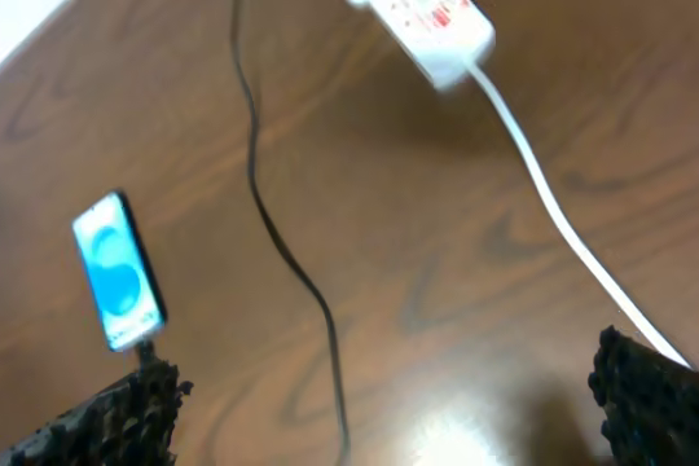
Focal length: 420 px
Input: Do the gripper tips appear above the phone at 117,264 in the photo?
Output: No.
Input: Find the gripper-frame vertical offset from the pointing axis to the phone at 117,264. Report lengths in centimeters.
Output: Down by 14.2 centimeters.
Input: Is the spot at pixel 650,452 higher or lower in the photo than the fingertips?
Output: Lower.
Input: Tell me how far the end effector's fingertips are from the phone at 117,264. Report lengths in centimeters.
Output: 43.1 centimeters.
